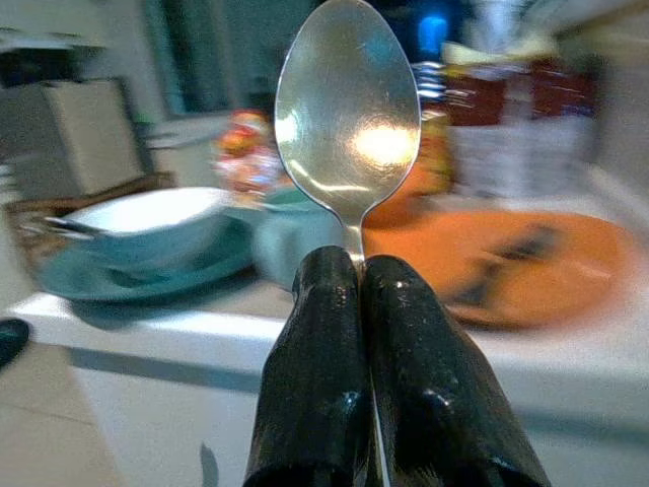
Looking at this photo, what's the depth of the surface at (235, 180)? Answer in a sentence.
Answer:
The camera sees the surface at (235, 180) at a depth of 65.7 centimetres.
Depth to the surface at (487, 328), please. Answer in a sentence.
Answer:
Looking through the camera, the surface at (487, 328) is about 26.8 centimetres away.
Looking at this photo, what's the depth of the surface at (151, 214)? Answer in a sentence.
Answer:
From where the picture was taken, the surface at (151, 214) is about 44.6 centimetres away.
